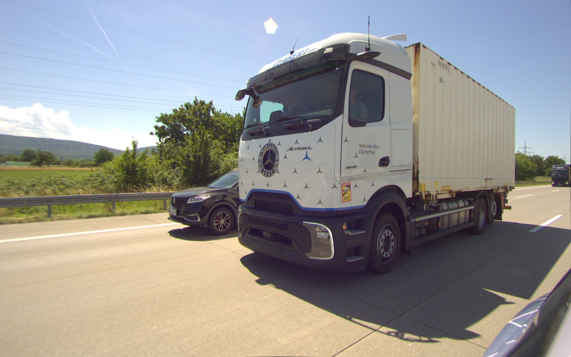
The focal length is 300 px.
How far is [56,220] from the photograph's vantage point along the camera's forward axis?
31.3ft

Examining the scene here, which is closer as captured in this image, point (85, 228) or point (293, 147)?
point (293, 147)

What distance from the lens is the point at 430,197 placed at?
5569 millimetres

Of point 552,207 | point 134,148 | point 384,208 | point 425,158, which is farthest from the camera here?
point 134,148

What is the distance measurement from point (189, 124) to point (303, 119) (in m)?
25.4

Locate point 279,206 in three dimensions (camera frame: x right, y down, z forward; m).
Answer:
(-0.03, 0.53, 5.24)

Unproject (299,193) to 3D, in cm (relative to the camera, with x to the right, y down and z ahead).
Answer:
(29, 28, 477)

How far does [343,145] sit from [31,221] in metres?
10.3

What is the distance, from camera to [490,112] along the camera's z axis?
7868 mm

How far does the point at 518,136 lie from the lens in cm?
996

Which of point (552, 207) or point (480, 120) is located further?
point (552, 207)

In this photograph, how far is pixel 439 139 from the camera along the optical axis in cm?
585

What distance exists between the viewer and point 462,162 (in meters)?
6.62

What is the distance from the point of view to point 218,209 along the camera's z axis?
742 centimetres

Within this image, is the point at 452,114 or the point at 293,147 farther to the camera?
the point at 452,114

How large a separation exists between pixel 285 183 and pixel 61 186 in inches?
682

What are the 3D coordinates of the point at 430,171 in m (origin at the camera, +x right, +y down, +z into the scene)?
(2.80, -0.06, 5.56)

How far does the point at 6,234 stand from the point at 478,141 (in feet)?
39.3

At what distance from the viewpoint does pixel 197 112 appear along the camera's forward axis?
31.1 metres

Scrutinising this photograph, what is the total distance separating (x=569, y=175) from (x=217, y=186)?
67841 millimetres

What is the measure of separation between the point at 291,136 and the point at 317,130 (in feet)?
2.16

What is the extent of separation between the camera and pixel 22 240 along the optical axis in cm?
665

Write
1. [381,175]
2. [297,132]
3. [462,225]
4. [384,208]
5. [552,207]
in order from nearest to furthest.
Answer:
[381,175] < [297,132] < [384,208] < [462,225] < [552,207]
